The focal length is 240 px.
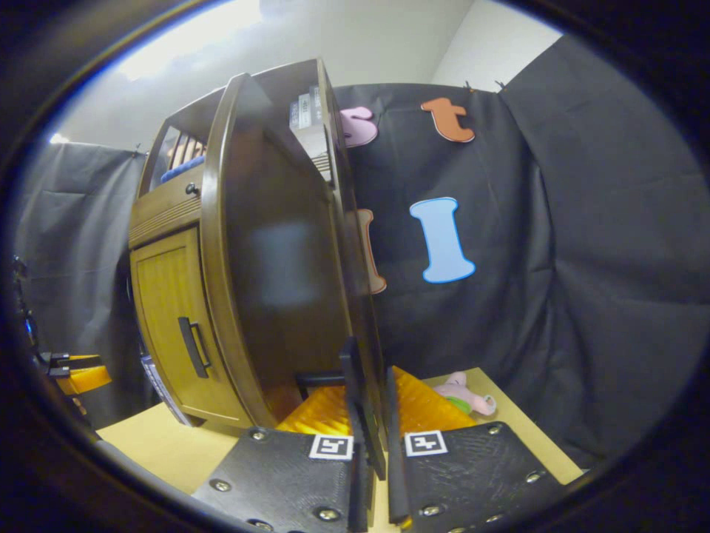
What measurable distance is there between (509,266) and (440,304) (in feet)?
0.956

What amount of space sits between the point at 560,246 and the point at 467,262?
393 mm

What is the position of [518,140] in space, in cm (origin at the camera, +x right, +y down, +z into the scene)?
(68.7, -62.7, 70.9)

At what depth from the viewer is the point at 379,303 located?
760 millimetres

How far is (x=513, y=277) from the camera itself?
698 mm

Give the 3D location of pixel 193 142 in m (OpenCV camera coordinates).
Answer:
(-0.663, -0.569, 0.673)

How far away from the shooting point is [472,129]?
29.86 inches

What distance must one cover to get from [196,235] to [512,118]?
1.313 meters

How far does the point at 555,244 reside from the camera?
0.648m

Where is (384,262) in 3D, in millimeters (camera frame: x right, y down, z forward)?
(97, -15, 768)

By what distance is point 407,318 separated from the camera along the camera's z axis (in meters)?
0.747

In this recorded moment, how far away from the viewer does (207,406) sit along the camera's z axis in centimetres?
40.1

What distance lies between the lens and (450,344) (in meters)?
0.730

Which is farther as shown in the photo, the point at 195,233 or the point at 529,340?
the point at 529,340

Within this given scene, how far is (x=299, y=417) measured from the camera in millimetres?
82

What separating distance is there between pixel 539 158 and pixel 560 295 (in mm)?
630

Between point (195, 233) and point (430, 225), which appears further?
point (430, 225)

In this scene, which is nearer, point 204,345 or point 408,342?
point 204,345

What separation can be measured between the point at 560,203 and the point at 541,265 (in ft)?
0.918

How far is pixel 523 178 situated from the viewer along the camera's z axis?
0.694 m

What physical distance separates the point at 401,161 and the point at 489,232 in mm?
427
